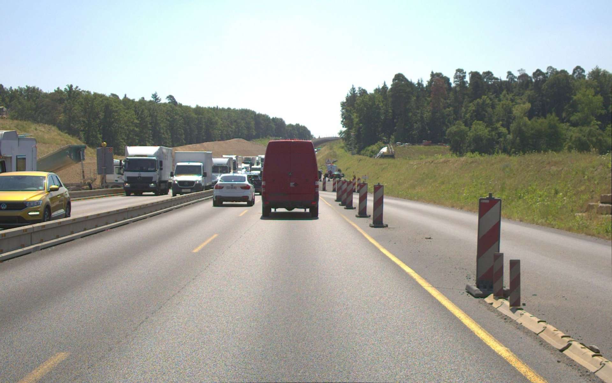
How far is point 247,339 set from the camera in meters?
10.1

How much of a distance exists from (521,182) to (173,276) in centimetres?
4454

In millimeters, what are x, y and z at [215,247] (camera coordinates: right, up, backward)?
(-1813, -1219, -22364)

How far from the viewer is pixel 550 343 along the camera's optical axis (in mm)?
9908

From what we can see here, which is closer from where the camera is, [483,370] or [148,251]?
[483,370]

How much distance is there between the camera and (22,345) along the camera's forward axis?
32.3ft

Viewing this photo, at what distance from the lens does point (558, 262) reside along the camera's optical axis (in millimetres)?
19195

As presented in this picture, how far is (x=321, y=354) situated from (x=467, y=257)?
11.1 m

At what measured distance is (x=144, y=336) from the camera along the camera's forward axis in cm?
1024

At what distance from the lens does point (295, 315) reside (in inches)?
460

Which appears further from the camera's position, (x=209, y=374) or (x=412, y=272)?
(x=412, y=272)

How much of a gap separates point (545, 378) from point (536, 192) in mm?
45885

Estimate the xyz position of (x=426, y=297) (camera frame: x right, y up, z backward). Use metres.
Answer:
(1.51, -1.35, -13.48)

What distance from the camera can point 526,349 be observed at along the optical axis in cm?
963

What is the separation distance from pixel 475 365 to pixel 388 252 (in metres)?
12.3

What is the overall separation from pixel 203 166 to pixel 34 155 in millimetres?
35631

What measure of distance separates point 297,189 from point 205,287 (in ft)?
70.9

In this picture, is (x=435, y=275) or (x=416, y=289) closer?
(x=416, y=289)

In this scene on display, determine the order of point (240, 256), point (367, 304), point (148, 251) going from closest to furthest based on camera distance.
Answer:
1. point (367, 304)
2. point (240, 256)
3. point (148, 251)

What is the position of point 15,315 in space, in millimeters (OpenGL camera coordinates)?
(-3084, -1357, -11670)

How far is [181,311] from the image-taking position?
12098 mm

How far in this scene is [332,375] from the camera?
328 inches

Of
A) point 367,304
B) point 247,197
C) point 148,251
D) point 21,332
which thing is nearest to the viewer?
point 21,332
